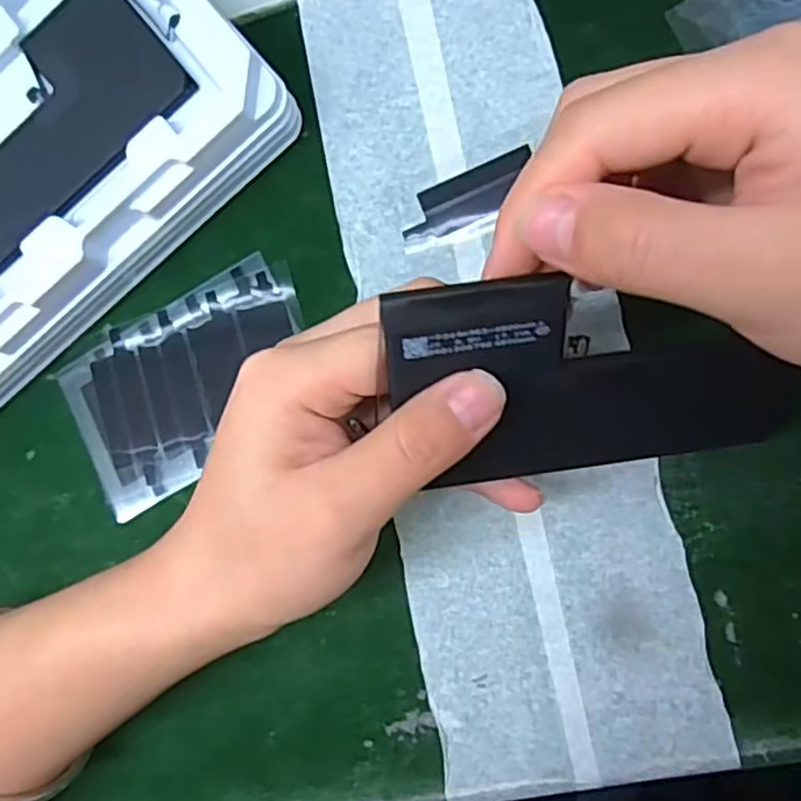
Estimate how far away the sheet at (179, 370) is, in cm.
26.8
